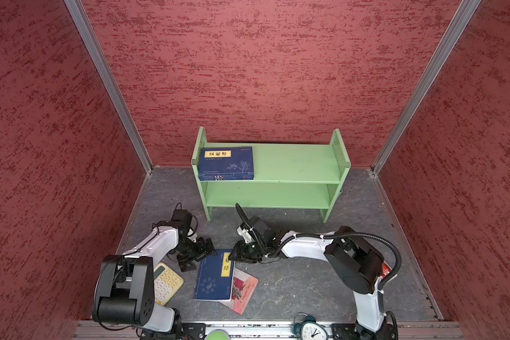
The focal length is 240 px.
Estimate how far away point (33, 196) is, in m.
0.609
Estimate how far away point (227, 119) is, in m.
1.045
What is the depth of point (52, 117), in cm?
65.8
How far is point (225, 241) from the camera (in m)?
0.970
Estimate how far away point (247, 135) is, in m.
1.113
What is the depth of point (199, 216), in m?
1.045
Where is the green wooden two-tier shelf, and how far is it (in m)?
(285, 176), 0.820 m
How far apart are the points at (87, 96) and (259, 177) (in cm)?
64.5
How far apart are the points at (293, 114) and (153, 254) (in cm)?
79.4
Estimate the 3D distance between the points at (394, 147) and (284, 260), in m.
0.758
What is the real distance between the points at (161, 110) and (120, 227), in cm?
53.1
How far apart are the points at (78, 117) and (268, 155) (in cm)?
64.7
